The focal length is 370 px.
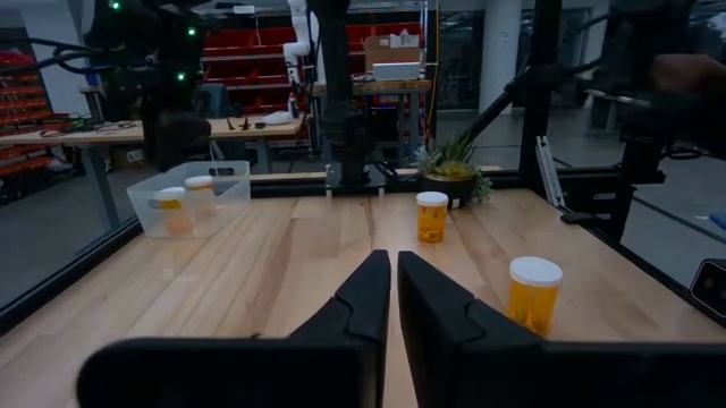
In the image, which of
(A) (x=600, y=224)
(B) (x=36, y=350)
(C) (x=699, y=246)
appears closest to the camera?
(B) (x=36, y=350)

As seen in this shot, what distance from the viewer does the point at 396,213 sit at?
2.139 feet

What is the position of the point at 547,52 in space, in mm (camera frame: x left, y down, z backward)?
(-333, -283, -669)

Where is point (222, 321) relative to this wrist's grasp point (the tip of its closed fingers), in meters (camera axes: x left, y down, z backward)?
(0.162, 0.103, -0.279)

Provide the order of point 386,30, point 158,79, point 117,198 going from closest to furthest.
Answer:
1. point 158,79
2. point 117,198
3. point 386,30

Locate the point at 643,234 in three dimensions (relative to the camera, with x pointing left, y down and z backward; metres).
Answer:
(-1.668, 0.164, -2.182)

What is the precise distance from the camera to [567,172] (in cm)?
75.5

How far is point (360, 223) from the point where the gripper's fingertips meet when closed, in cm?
51.1

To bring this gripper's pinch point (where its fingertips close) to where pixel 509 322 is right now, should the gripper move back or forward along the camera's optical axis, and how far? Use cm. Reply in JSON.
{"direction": "back", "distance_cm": 4.5}

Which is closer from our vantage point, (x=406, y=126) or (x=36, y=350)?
(x=36, y=350)

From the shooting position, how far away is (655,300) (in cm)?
39.2

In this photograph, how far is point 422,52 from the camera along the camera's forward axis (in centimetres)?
253.7

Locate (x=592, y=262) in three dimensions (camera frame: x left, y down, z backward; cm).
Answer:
(-29.4, 7.2, -47.3)

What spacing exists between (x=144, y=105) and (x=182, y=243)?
0.704 feet

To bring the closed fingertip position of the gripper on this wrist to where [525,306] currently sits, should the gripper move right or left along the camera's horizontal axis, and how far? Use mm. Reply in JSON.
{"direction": "right", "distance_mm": 139}

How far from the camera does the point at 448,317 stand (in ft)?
0.219

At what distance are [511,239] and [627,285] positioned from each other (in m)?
0.155

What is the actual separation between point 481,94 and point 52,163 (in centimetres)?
471.6

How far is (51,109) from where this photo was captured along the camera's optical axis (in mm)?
3582

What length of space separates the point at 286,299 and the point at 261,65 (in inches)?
138.56

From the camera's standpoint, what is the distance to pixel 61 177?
358.9 centimetres

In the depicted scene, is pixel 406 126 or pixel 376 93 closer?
pixel 376 93

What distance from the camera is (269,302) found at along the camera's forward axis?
0.419 metres

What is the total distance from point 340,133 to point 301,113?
1.712m

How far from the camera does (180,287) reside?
454 millimetres

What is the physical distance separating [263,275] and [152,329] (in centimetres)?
13.6

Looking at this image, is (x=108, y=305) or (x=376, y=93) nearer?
(x=108, y=305)
